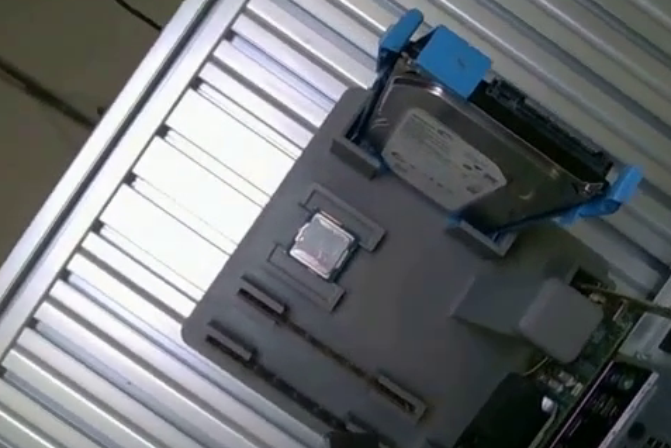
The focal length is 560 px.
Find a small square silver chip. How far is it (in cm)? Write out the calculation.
Location: (321, 247)
Endpoints: (307, 268), (338, 222)
Span in pixels = sqrt((338 - 307)^2 + (268 - 222)^2) = 55 px
True span: about 3.5 cm
Distance from the camera = focal length * true span / span in pixels = 560 * 3.5 / 55 = 35.6 cm
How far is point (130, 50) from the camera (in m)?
1.11
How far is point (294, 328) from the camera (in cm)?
36.8
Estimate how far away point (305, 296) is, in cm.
36.7
